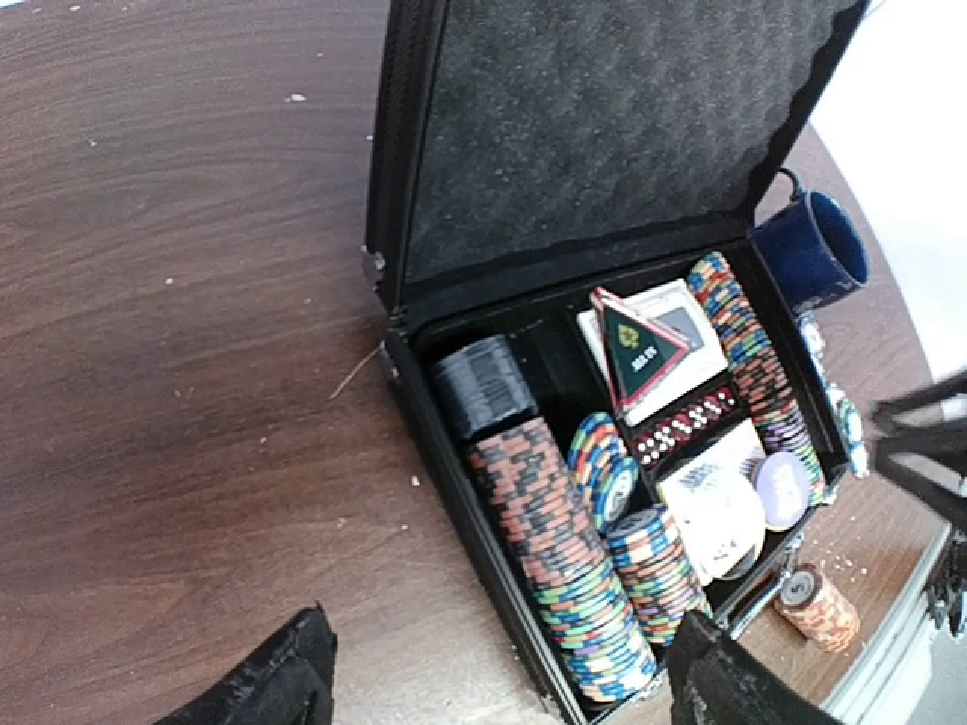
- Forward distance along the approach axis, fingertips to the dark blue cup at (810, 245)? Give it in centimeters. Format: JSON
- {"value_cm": 26.5}
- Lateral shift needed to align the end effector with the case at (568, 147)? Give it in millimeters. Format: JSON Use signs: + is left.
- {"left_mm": -29}
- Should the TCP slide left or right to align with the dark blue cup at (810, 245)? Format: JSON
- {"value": "right"}
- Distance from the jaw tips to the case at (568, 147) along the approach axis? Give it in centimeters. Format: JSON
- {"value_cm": 16.6}
